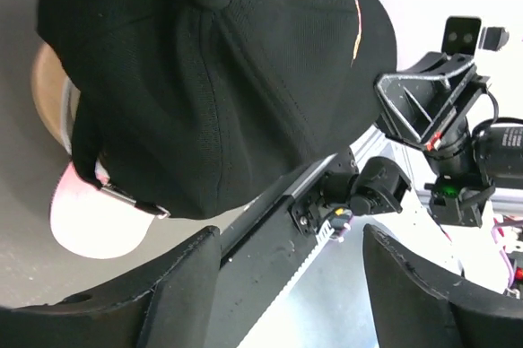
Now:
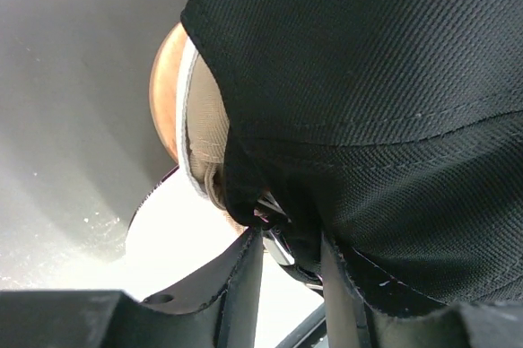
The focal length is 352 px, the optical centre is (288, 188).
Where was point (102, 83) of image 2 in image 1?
out of view
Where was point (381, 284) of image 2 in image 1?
on the gripper
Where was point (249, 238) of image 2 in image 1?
on the gripper
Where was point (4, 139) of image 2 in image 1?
out of view
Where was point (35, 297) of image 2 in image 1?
on the gripper
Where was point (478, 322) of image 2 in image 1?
on the gripper
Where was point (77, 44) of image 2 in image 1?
out of view
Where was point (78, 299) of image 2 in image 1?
on the gripper
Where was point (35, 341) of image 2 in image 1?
on the gripper
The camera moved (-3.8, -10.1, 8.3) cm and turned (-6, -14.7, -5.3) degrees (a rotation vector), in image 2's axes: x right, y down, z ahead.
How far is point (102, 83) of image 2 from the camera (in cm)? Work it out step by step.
Match in image 1: out of view, so can't triangulate
Depth ≈ 24.4 cm
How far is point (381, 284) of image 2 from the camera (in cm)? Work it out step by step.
Match in image 1: it moves with the camera, so can't triangulate
Depth ≈ 8.4 cm
